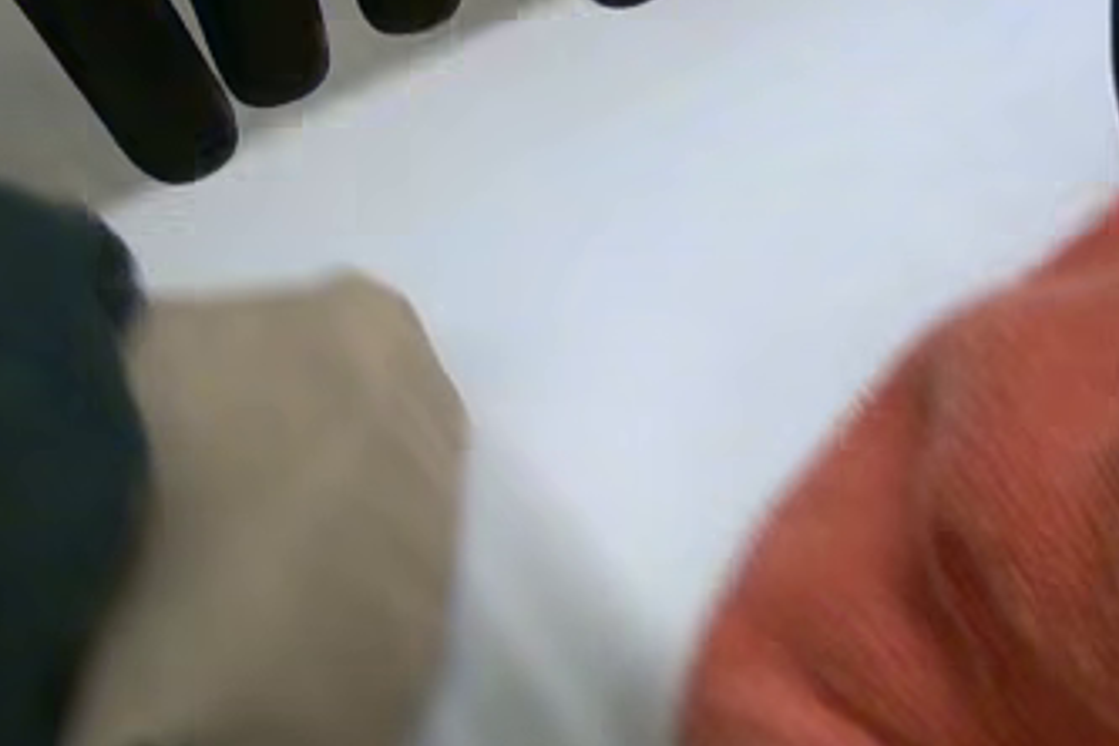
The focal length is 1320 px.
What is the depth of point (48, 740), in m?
0.25
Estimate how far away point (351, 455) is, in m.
0.29
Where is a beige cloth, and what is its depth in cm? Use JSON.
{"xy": [270, 650], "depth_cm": 25.8}
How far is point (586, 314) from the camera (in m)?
0.39
